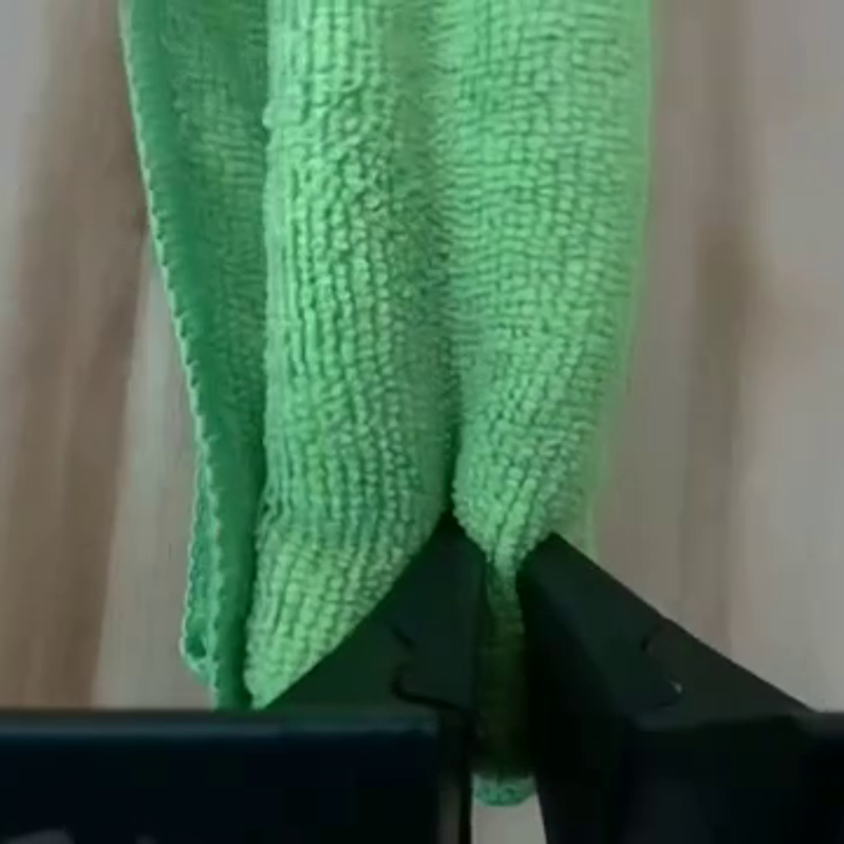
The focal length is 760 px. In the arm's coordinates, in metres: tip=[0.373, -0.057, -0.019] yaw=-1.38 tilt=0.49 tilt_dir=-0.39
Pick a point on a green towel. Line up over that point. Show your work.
Green towel: at (397, 141)
Going straight down, the gripper lands at: (507, 562)
Offset right in the image ≈ -0.019 m
Offset up in the image ≈ 0.057 m
Image right, in the arm's axes = (cos(yaw), sin(yaw)) = (cos(-1.38), sin(-1.38)) = (0.190, -0.982)
Image up, in the arm's axes = (-sin(yaw), cos(yaw)) = (0.982, 0.190)
Move = offset right * image right + offset up * image up = -0.019 * (0.190, -0.982) + 0.057 * (0.982, 0.190) = (0.052, 0.029) m
New position = tip + move = (0.373, -0.057) + (0.052, 0.029) = (0.425, -0.028) m
Length of the move = sqrt(0.052^2 + 0.029^2) = 0.060 m
Lined up before the move (within 0.02 m)? 0.060 >= 0.02, so no
